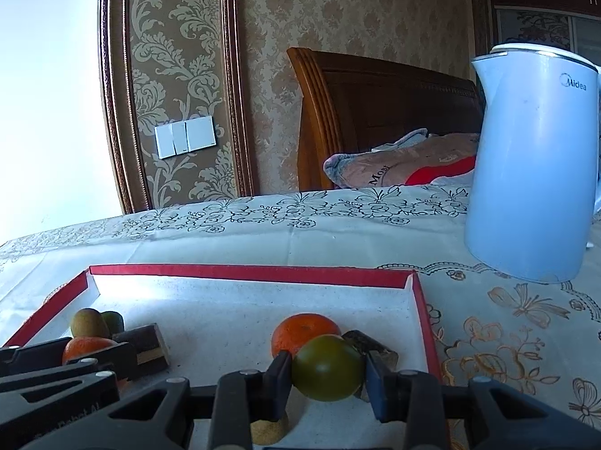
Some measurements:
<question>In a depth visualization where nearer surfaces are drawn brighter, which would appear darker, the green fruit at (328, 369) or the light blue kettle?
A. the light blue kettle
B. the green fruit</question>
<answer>A. the light blue kettle</answer>
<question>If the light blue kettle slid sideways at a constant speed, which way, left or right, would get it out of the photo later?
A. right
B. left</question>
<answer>B. left</answer>
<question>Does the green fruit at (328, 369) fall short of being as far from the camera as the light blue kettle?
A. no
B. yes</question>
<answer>B. yes</answer>
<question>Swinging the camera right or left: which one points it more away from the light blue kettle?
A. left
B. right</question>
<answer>A. left</answer>
